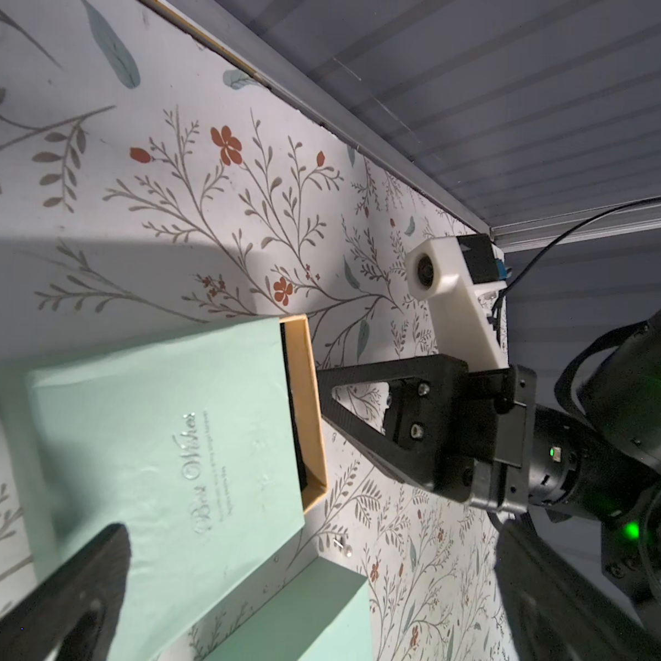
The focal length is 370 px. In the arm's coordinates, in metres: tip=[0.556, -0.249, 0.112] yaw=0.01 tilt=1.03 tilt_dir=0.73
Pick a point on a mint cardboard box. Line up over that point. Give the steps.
Mint cardboard box: pixel (151, 428)
Spot straight below the gripper: (193, 502)
Error right in the picture ≈ -0.017 m
Error up in the picture ≈ 0.024 m
Picture right, in the arm's axes = (cos(yaw), sin(yaw)) = (cos(0.01), sin(0.01)) = (1.000, 0.010)
Picture up, in the arm's axes = (-sin(yaw), cos(yaw)) = (-0.010, 1.000)
Move = error right · picture right + error up · picture up = -0.017 · (1.000, 0.010) + 0.024 · (-0.010, 1.000) = (-0.017, 0.024) m
New position = tip + move = (0.556, -0.249) + (-0.017, 0.024) = (0.539, -0.225) m
Length of the move = √((-0.017)² + 0.024²) = 0.029 m
Lined up to begin with (within 0.02 m)? 0.029 ≥ 0.02, so no
